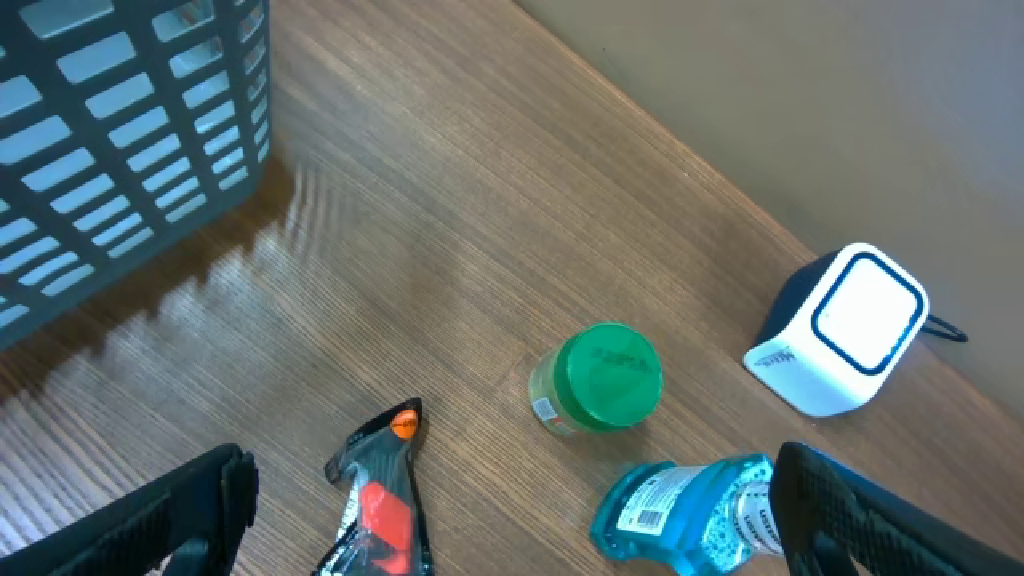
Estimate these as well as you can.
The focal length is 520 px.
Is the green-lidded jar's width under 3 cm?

no

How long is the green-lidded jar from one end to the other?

about 9.2 cm

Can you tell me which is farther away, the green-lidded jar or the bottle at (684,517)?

the green-lidded jar

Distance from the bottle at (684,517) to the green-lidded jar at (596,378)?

about 9.0 cm

